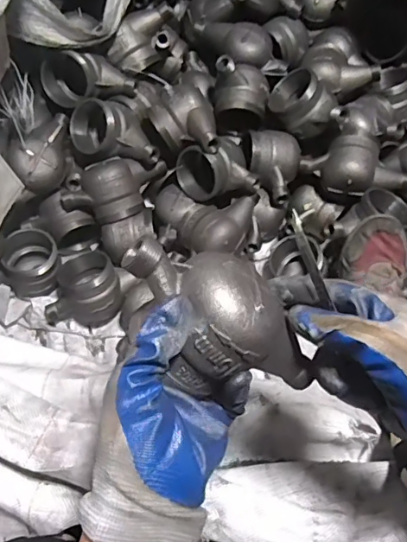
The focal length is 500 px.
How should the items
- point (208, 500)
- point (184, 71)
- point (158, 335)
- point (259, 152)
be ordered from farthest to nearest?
1. point (184, 71)
2. point (259, 152)
3. point (208, 500)
4. point (158, 335)

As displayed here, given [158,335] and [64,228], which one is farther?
[64,228]

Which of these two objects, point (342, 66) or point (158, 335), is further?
point (342, 66)

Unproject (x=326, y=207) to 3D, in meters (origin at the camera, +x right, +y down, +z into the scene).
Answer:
(0.189, -0.098, 0.766)

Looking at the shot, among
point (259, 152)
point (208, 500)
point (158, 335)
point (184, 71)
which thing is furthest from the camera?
point (184, 71)

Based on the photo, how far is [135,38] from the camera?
0.752 metres

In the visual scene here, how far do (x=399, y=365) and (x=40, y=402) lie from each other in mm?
367

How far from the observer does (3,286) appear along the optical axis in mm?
724

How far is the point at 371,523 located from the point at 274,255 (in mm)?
393

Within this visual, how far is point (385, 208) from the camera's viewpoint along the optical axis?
712 millimetres

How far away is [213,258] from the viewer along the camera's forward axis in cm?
31.2

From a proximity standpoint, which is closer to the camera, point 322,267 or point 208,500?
point 208,500

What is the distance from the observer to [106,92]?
29.06 inches

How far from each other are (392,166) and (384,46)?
236 millimetres

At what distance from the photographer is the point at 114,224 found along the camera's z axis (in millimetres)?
728

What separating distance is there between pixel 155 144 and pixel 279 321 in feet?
1.626

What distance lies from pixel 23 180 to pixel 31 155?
3.6 centimetres

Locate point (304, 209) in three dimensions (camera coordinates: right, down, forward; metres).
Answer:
(0.156, -0.094, 0.767)

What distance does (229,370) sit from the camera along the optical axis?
1.006 ft

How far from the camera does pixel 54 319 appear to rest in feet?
2.347

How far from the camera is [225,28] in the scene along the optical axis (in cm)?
76.6

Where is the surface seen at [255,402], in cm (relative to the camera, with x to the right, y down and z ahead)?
(5.7, 14.4, 53.8)

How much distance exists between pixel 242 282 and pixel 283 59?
60.2cm
